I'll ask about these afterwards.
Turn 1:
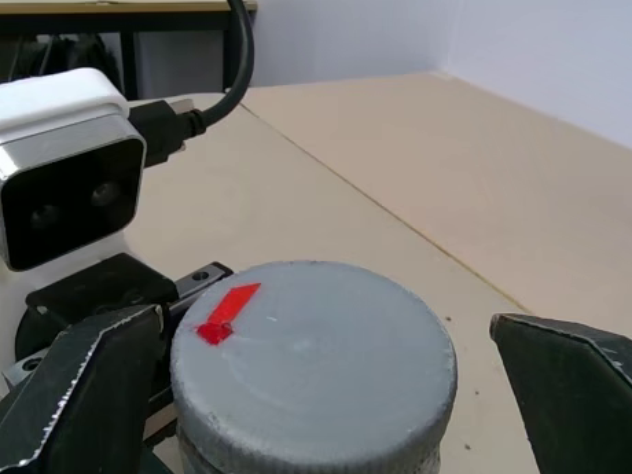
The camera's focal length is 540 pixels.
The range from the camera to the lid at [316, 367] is 3.6 inches.
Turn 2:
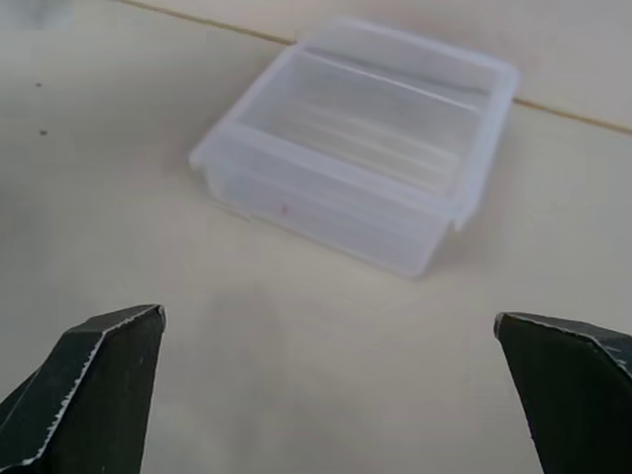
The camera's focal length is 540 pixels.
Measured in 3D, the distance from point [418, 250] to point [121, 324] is 5.4 inches.
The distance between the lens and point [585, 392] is 3.0 inches.
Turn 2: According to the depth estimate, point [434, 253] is 8.6 inches from the camera.
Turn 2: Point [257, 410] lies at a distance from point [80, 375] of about 4.1 inches.
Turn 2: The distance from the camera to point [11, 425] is 2.3 inches.
